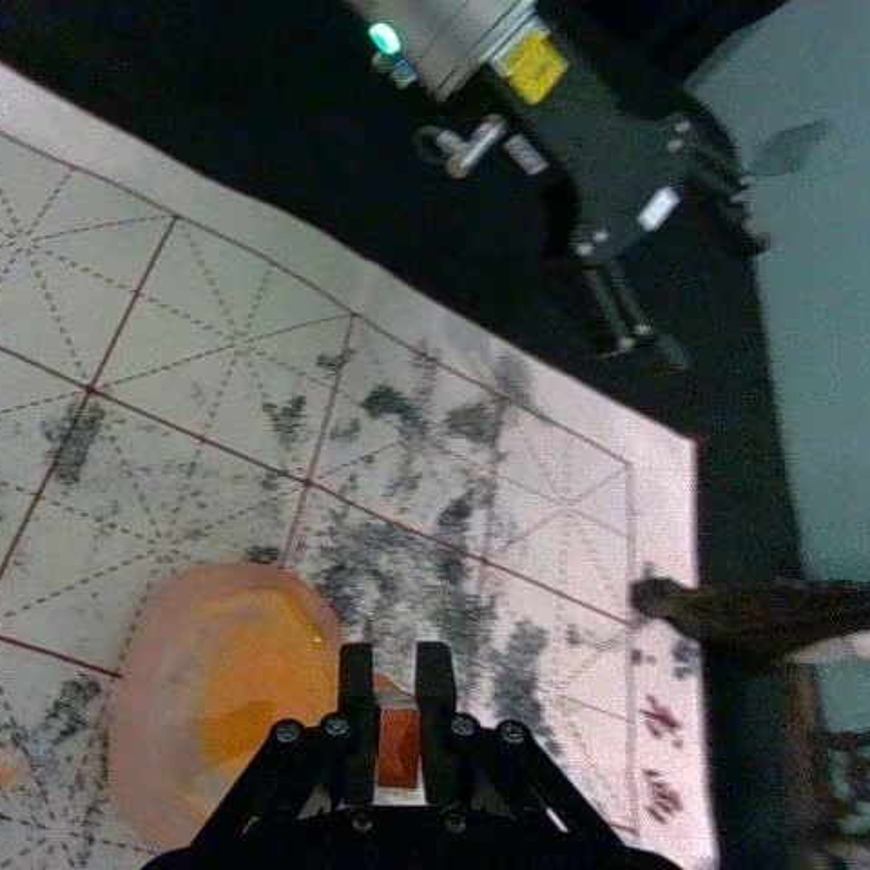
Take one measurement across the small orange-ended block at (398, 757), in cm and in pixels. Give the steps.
Actual size ≈ 1.8 cm
Edge pixels: (397, 787), (401, 706)
Size in the image = √((401 - 397)² + (787 - 706)²) = 81 px
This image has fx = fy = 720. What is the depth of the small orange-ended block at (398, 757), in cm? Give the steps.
Distance from the camera = focal length · actual size / size in the image = 720 · 1.8 / 81 = 16.0 cm
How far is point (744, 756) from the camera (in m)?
0.379
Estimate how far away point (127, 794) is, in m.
0.232
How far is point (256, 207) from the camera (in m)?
0.365
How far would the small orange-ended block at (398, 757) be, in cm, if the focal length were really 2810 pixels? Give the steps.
Distance from the camera = focal length · actual size / size in the image = 2810 · 1.8 / 81 = 62.4 cm
